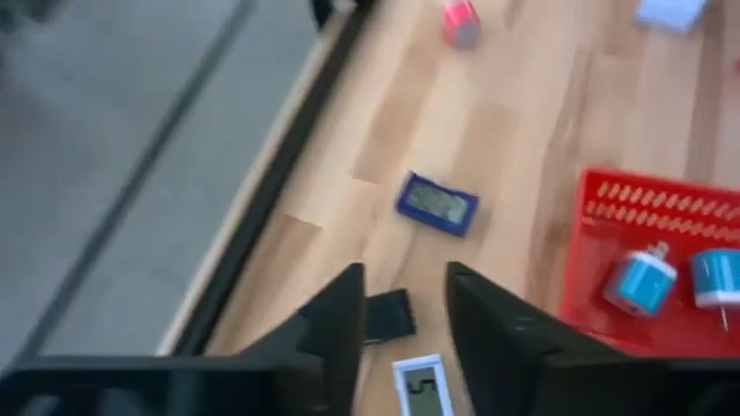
estimated depth of the point at 591,179: 25cm
the point at 44,220 observed depth: 147cm
distance from the point at 224,120 to the point at 101,202: 58cm
the point at 224,120 depth (from camera): 147cm
